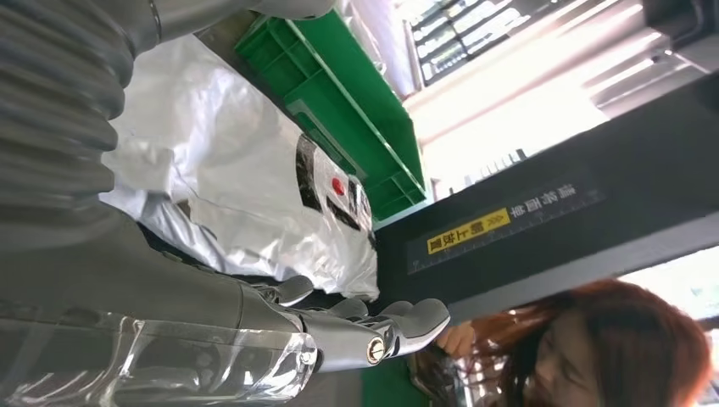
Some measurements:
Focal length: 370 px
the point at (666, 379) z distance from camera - 48.7 cm
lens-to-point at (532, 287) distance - 32.7 cm
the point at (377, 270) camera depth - 43.0 cm
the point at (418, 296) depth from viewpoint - 37.6 cm
